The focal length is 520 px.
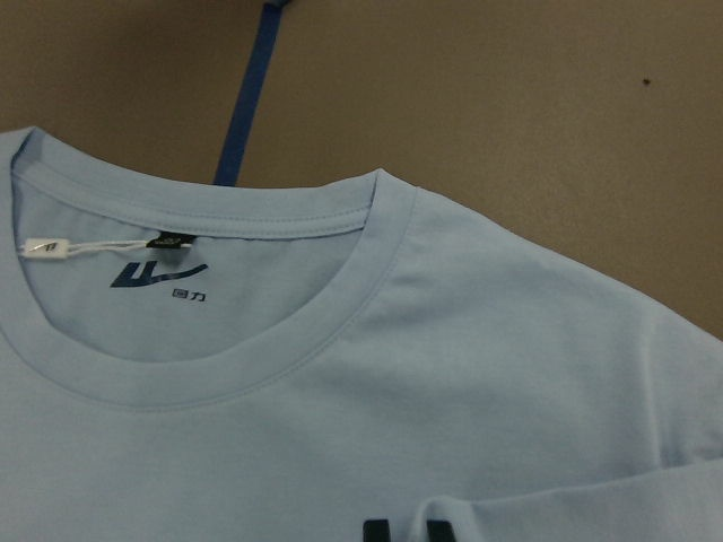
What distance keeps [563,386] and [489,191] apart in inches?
3.42

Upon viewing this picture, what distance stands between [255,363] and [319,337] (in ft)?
0.09

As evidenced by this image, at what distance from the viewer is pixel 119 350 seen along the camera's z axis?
20.4 centimetres

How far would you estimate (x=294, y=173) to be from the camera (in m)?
0.23

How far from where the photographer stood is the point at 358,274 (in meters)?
0.21

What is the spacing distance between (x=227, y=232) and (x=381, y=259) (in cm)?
6.6

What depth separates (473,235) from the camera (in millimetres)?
220

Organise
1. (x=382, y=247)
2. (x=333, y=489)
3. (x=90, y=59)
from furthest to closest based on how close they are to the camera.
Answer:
(x=90, y=59) → (x=382, y=247) → (x=333, y=489)

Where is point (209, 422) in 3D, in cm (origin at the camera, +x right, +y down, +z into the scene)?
(-5.7, 5.7, 19.4)

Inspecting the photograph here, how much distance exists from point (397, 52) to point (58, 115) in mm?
163

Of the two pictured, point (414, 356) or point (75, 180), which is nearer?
point (414, 356)

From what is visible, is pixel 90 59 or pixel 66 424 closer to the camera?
pixel 66 424

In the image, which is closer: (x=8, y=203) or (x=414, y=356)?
(x=414, y=356)

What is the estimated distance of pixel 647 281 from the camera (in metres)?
0.21

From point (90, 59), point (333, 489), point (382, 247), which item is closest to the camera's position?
point (333, 489)

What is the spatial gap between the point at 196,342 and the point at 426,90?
154 mm

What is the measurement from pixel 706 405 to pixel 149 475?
8.14 inches

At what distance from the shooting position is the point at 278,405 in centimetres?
19.6

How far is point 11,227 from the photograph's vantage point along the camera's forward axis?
223mm

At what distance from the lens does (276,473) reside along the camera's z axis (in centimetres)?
18.7

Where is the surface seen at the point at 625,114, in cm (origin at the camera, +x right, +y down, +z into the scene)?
(12.2, -7.2, 24.2)

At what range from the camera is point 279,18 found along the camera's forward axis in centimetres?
26.4

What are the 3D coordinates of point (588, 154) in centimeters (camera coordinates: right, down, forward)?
(10.1, -5.2, 23.5)
